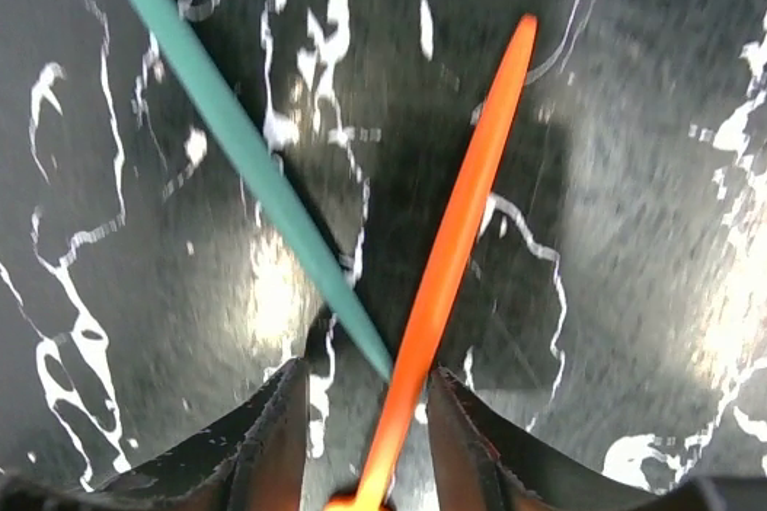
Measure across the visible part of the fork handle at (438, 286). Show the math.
Real size: about 13.0 cm
Endpoints: (366, 501), (530, 16)
Size in the image = sqrt((530 - 366)^2 + (501 - 16)^2) = 512 px
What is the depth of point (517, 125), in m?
0.123
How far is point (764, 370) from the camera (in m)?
0.137
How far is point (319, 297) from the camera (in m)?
0.147
